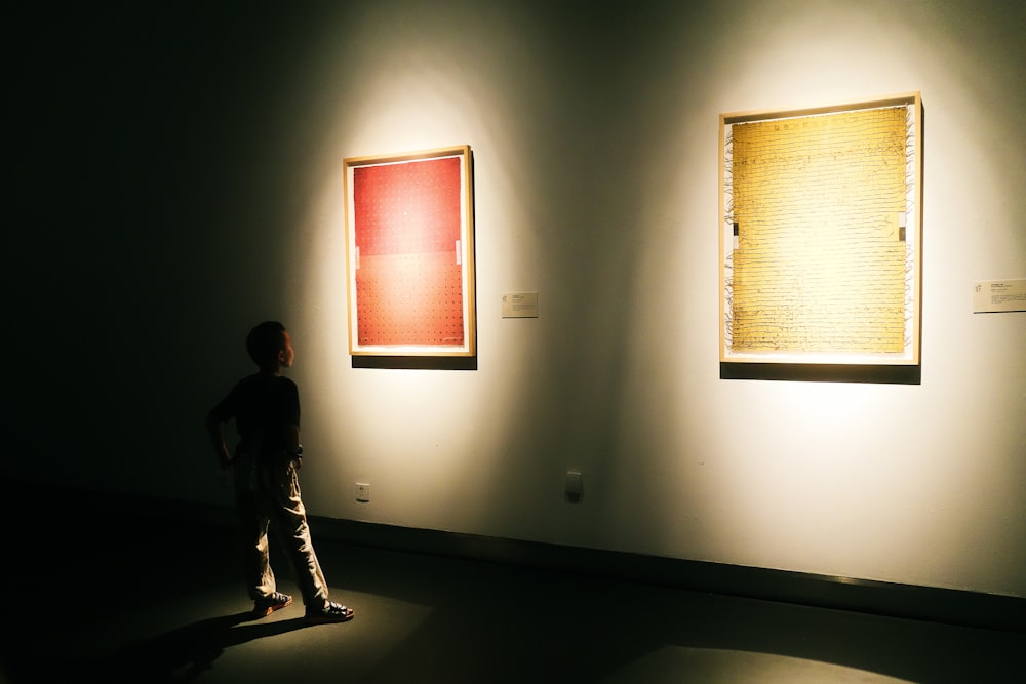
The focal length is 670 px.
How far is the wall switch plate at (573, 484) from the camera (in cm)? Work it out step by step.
Opposite edges: (574, 470), (574, 503)
True size ~ 15.0 cm
Apparent size = 503 - 470 = 33 px
Depth = focal length * true size / apparent size = 670 * 15.0 / 33 = 304.5 cm
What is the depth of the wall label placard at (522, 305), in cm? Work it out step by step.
Opposite edges: (501, 305), (538, 305)
True size ~ 17.0 cm
Apparent size = 538 - 501 = 37 px
Depth = focal length * true size / apparent size = 670 * 17.0 / 37 = 307.8 cm
